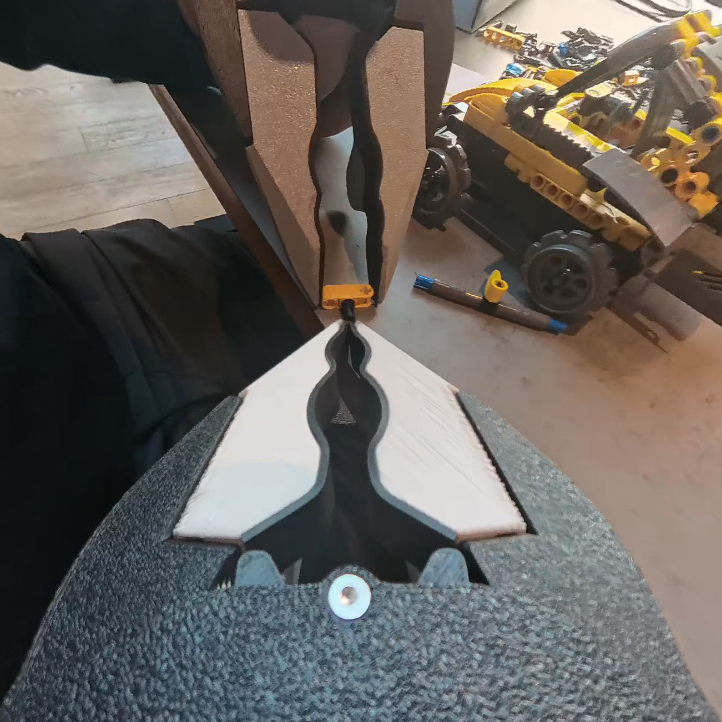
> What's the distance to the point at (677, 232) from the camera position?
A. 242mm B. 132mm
B
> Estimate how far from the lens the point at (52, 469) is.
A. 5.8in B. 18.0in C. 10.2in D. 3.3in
A
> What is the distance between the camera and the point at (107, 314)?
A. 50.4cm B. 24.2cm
B
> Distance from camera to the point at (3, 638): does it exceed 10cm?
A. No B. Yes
B
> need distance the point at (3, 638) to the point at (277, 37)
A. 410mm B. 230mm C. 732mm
B
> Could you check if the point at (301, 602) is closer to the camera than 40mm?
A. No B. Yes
A
